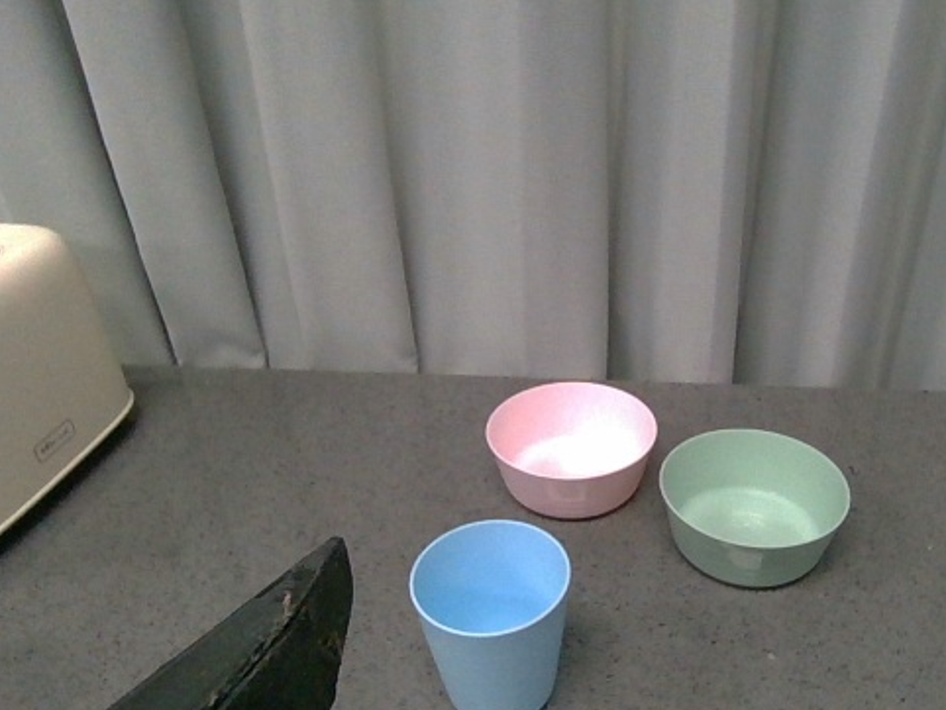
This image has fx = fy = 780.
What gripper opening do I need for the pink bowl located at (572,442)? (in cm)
11.3 cm
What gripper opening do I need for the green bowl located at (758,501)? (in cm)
11.4 cm
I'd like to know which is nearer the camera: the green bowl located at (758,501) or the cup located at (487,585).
the cup
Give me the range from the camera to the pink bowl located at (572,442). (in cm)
60.9 cm
